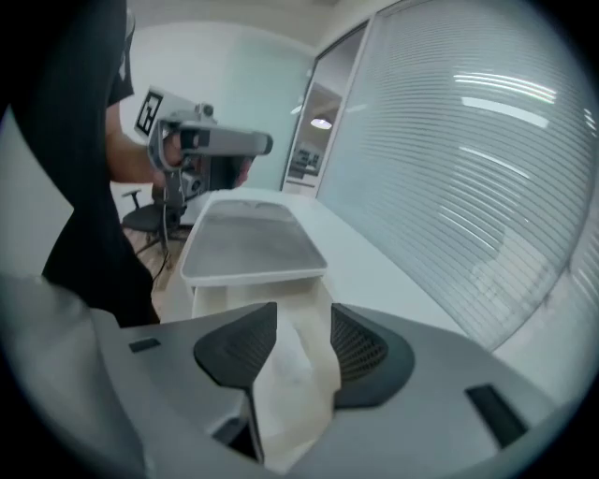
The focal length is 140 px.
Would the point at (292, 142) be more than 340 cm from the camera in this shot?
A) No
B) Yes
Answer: A
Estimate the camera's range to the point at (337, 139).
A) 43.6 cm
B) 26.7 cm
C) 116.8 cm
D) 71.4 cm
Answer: D
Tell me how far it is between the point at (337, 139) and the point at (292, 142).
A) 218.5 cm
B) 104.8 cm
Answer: B
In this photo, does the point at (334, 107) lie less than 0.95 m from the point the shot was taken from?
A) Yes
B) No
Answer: B
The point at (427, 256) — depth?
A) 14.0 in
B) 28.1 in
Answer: A
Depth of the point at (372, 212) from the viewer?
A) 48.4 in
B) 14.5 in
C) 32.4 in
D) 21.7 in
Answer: D
